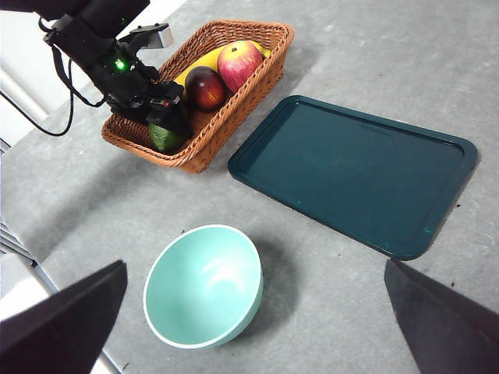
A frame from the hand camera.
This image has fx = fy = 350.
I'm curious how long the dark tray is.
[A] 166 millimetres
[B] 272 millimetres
[B] 272 millimetres
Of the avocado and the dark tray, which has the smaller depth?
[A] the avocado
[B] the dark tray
[B] the dark tray
